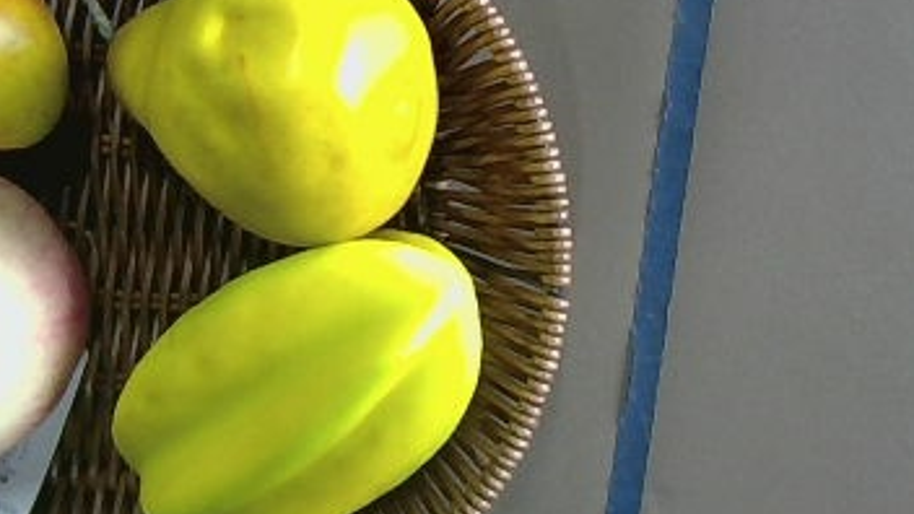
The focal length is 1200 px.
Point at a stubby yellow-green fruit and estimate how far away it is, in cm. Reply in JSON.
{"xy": [279, 76], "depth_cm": 26.5}
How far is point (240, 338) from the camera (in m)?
0.289
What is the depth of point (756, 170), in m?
0.349
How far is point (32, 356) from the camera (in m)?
0.298
